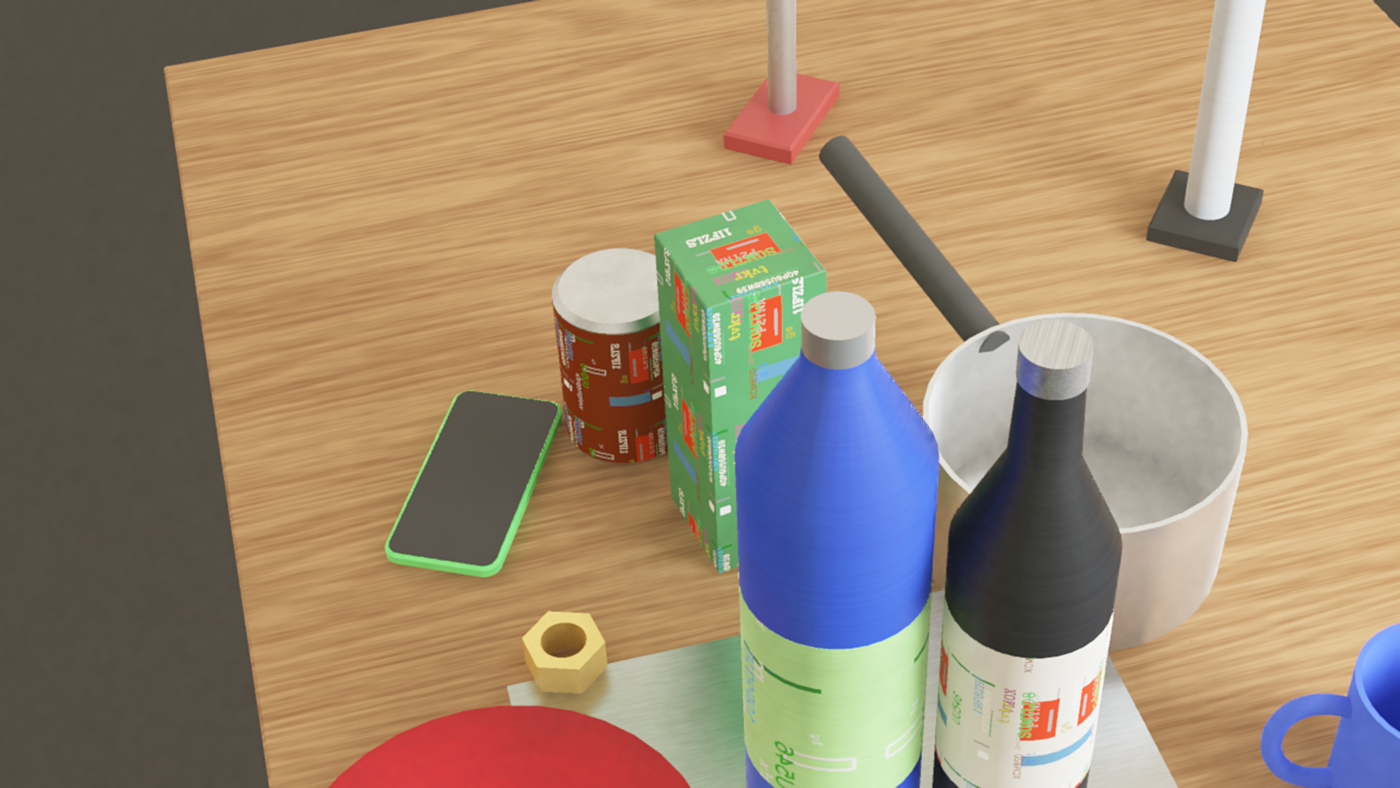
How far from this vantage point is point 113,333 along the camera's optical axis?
8.360 feet

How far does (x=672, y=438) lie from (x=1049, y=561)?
0.327 metres

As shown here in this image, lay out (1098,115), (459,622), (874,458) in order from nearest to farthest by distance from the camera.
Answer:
1. (874,458)
2. (459,622)
3. (1098,115)

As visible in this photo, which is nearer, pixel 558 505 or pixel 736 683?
pixel 736 683

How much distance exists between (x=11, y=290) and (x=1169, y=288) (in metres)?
1.748

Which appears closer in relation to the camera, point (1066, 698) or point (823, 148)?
point (1066, 698)

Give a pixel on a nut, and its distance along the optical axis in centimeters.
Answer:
[562, 636], 111.3 centimeters

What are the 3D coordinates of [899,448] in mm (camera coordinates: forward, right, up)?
(859, 83, -23)

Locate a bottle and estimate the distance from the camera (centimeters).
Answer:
(835, 564), 87.3 centimeters

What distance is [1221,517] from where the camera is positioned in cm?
107.7

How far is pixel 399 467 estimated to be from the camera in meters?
1.226

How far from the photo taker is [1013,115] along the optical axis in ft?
4.800

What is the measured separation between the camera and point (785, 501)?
862 millimetres

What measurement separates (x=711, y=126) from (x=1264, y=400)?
0.444m

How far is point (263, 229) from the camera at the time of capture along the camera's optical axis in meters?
1.399

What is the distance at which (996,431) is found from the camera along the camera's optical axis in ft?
3.954

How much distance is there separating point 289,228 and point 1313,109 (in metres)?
0.716

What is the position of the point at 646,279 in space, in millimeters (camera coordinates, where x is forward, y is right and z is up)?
(1173, -30, 65)

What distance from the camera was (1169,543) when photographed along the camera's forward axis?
1.053 meters
